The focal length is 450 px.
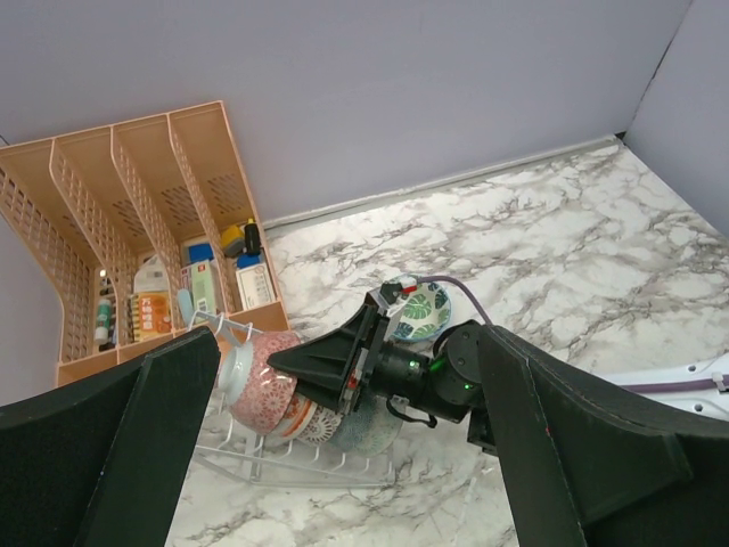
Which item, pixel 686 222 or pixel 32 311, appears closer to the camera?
pixel 32 311

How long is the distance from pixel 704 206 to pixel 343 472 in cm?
87.4

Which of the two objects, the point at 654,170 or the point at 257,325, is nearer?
the point at 257,325

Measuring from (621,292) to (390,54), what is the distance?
55.9 cm

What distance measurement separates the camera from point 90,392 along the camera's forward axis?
3.54 inches

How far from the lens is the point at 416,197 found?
36.21 inches

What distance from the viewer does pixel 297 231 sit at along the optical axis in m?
0.875

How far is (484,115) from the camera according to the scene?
0.862 meters

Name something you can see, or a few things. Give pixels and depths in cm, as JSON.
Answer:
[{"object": "red-patterned bowl", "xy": [256, 382], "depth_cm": 44.7}, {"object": "grey speckled bowl", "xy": [370, 431], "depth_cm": 52.3}, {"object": "rack", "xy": [253, 468], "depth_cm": 61.1}]

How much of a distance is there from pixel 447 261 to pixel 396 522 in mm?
439

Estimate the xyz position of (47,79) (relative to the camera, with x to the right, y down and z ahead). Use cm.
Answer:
(-42.9, -26.8, 59.0)

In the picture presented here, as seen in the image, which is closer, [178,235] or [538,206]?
[178,235]

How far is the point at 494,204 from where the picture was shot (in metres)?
0.901

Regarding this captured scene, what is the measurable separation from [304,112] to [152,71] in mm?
231

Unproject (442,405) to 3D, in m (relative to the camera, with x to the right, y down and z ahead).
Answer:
(0.073, 0.124, 0.439)

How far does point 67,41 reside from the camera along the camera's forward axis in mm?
566

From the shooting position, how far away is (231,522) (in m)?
0.578

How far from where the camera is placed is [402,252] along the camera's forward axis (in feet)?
2.743
